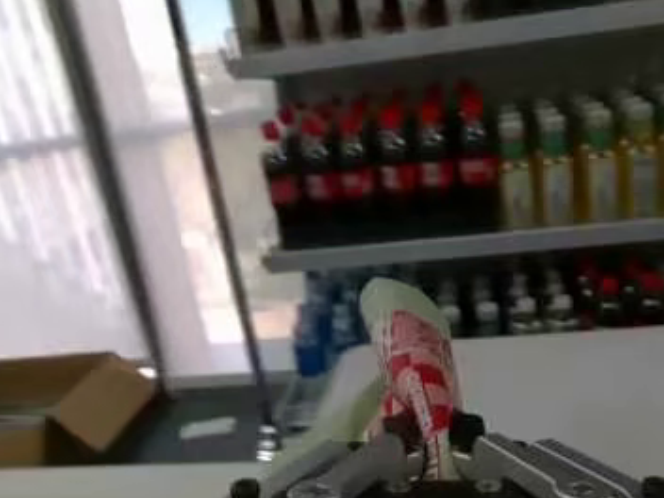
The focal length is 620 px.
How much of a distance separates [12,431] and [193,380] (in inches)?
21.09

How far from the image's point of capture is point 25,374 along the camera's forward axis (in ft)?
7.009

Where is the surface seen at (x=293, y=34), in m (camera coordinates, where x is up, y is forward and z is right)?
(0.367, 1.091, -0.063)

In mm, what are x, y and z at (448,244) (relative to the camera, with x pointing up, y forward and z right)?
(8, 1106, 211)

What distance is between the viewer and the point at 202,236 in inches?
74.97

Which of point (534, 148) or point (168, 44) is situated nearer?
point (534, 148)

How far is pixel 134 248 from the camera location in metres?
1.962

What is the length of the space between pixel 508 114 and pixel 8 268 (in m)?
1.692

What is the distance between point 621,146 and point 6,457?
66.30 inches

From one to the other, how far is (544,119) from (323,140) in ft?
1.279

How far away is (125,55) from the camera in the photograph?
1.764 m

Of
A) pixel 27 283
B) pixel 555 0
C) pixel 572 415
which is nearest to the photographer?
pixel 572 415

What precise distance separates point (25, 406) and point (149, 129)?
105.1 centimetres

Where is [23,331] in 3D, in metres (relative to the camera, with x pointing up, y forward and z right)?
(-0.274, 2.156, -1.015)

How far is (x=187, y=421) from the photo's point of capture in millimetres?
1998

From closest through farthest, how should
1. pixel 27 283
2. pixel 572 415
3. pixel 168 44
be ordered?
pixel 572 415
pixel 168 44
pixel 27 283

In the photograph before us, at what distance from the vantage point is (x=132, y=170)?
6.169 feet

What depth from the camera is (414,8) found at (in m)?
1.036

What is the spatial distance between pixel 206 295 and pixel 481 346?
57.94 inches

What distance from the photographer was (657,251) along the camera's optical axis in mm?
1210

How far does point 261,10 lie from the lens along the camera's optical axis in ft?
3.572

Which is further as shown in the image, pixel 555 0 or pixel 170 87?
pixel 170 87

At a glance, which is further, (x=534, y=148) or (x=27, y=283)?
(x=27, y=283)
